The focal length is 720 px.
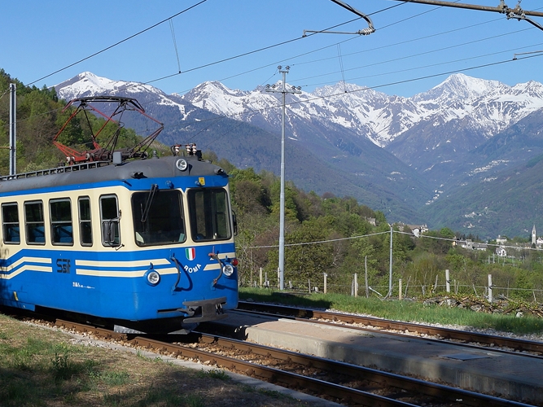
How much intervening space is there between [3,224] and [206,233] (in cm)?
530

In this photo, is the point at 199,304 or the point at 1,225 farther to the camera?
the point at 1,225

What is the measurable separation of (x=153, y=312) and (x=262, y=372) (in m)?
2.50

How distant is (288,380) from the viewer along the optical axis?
10.8m

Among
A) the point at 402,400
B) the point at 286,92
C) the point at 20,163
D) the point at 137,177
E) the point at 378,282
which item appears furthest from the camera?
the point at 378,282

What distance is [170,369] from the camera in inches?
441

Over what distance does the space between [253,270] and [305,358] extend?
2035 inches

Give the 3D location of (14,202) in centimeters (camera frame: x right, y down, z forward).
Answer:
(-560, -1, 1520)

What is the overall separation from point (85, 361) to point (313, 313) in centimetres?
848

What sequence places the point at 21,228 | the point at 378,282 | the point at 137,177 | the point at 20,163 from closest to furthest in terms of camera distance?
1. the point at 137,177
2. the point at 21,228
3. the point at 20,163
4. the point at 378,282

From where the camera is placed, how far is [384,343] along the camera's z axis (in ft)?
45.4

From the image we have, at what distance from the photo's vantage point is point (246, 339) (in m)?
15.0

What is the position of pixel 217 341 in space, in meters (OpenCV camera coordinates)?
(-1.05, 2.67, 14.03)

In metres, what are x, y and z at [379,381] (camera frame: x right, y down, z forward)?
(1.55, 2.58, 10.88)

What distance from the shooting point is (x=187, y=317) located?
1331 centimetres

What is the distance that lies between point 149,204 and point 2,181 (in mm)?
5219

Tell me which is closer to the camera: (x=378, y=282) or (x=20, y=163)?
(x=20, y=163)

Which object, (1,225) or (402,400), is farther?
(1,225)

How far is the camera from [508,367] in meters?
11.6

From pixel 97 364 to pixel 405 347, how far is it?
5.63 metres

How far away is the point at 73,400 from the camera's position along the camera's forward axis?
8.89 m

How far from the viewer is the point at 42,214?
14294 mm

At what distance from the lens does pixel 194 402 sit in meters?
8.92
